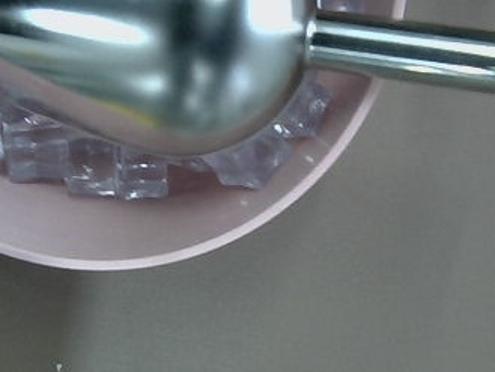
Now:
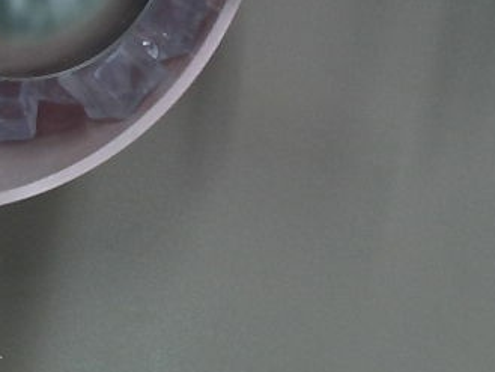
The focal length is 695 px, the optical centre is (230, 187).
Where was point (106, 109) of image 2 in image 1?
[238, 178]
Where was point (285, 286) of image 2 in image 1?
[362, 323]
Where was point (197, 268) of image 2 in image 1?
[286, 305]
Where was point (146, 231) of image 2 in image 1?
[242, 271]
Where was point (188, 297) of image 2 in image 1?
[277, 330]
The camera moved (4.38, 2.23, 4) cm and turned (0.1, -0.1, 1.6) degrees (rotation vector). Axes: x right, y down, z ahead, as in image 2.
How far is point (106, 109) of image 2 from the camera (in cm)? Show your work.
In image 1: (238, 178)
Lens distortion: small
With the camera's turn undone = (238, 178) rotated by (-0.1, 0.1, -1.6) degrees = (239, 179)
Parallax in x = 239 - 106 = 133 px
Pixels from centre = 239 - 230 = 9 px
Depth = (focal length * move right - pixels from centre * move ahead) / parallax = (695 * 4.38 - 9 * 4) / 133 = (3044.1 - 36) / 133 = 3008.1 / 133 = 22.6 cm
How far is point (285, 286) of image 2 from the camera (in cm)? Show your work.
In image 1: (362, 323)
Lens distortion: small
With the camera's turn undone = (362, 323) rotated by (-0.1, 0.1, -1.6) degrees = (367, 321)
Parallax in x = 367 - 285 = 82 px
Pixels from centre = 367 - 230 = 137 px
Depth = (focal length * move right - pixels from centre * move ahead) / parallax = (695 * 4.38 - 137 * 4) / 82 = (3044.1 - 548) / 82 = 2496.1 / 82 = 30.4 cm
